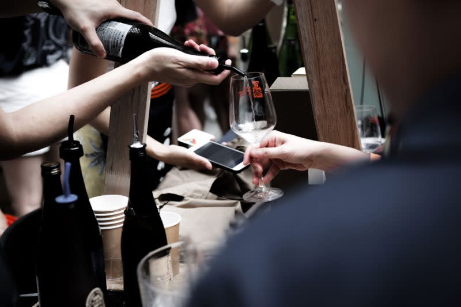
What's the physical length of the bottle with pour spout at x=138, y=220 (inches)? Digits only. 11.7
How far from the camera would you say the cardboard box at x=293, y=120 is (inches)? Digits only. 59.7
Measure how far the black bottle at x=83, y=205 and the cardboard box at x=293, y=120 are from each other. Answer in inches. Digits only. 23.4
